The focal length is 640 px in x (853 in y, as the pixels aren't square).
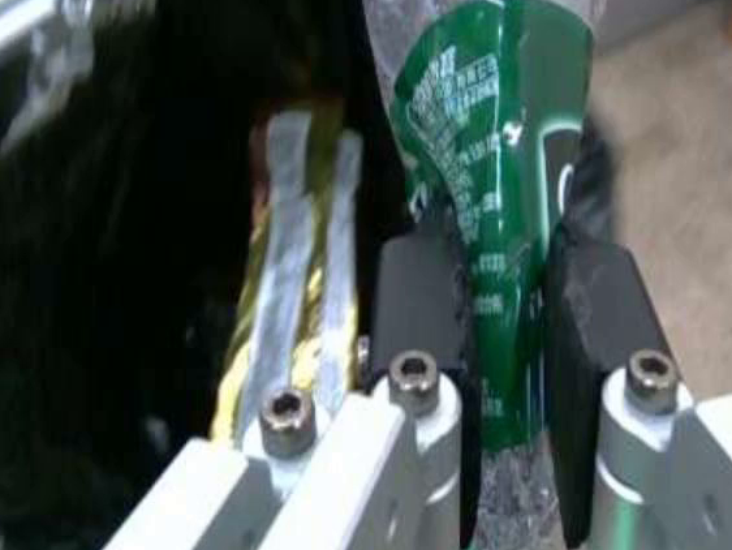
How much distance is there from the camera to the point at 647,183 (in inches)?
28.19

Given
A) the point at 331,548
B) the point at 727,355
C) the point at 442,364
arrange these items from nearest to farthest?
the point at 331,548 → the point at 442,364 → the point at 727,355

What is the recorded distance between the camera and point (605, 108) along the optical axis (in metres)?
0.79

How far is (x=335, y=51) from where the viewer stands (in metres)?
0.34

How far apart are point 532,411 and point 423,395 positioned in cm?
4.2

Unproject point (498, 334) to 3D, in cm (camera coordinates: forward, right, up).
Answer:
(12.1, 2.6, -0.8)

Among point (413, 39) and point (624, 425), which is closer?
point (624, 425)

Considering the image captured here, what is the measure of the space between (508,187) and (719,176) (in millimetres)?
718

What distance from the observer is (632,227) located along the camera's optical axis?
684 mm

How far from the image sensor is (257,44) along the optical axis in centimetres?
33.7

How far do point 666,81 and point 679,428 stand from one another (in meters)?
0.84

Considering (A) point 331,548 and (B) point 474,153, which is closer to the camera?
(A) point 331,548

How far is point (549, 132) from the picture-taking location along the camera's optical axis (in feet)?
0.40

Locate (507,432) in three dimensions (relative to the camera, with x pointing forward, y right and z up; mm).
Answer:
(123, 28, -23)

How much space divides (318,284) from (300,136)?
0.228 ft

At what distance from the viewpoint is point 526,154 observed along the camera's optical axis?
0.395 ft

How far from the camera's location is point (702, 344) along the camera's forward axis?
600 millimetres

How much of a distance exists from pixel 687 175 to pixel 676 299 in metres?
0.15

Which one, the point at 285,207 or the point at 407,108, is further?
the point at 285,207

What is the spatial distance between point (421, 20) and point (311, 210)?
0.733ft

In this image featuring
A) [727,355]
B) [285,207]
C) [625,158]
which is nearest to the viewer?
[285,207]

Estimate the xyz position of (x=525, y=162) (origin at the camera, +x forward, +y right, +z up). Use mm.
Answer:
(121, 31, 17)

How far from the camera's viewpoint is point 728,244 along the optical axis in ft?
2.17
